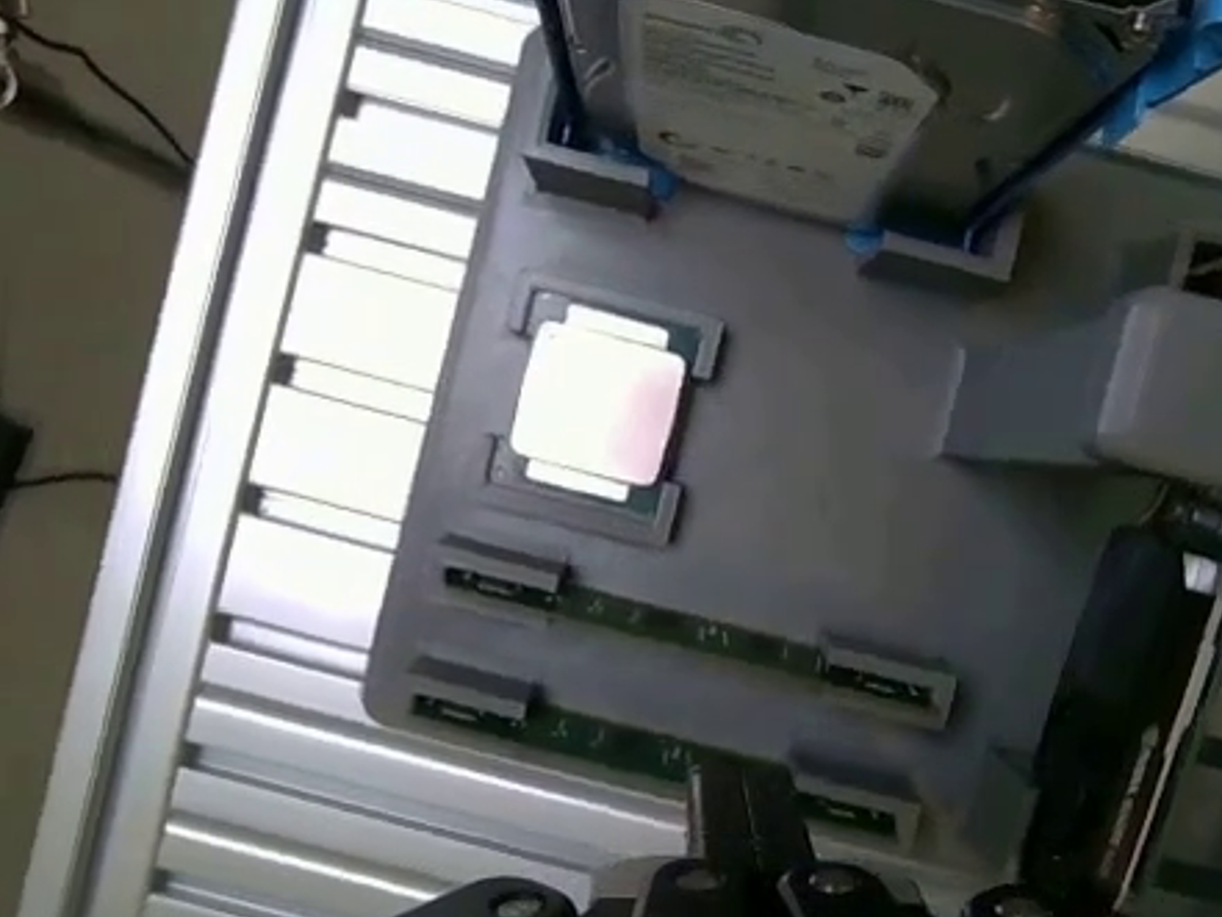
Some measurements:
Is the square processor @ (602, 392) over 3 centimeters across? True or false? true
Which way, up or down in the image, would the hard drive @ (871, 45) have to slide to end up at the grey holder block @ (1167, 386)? down
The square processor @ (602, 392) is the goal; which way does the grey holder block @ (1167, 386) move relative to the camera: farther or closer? farther
